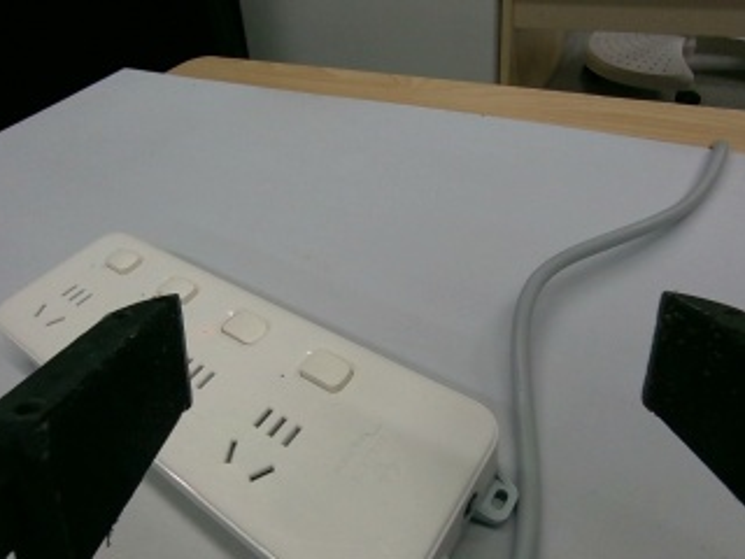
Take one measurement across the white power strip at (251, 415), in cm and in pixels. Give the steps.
Real size ~ 7.3 cm
Edges: (205, 509), (299, 317)
Size in pixels = sqrt((299 - 205)**2 + (509 - 317)**2) = 214 px
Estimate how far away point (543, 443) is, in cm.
17.5
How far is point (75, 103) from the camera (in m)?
0.486
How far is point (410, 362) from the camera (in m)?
0.208
